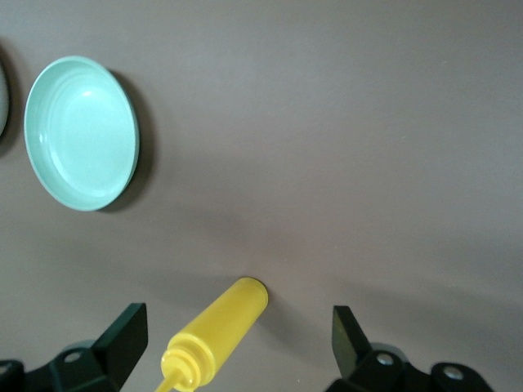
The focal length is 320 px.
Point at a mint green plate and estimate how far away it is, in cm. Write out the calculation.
Pixel: (82, 138)
Edges: (81, 57), (81, 210)
Apparent span = 210 - 57 = 153 px
Physical span: about 19.8 cm
Depth = focal length * physical span / apparent span = 320 * 19.8 / 153 = 41.4 cm
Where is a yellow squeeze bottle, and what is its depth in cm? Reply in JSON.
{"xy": [198, 350], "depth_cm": 25.3}
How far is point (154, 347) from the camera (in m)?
0.46
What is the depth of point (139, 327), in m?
0.14
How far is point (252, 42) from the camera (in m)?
0.34
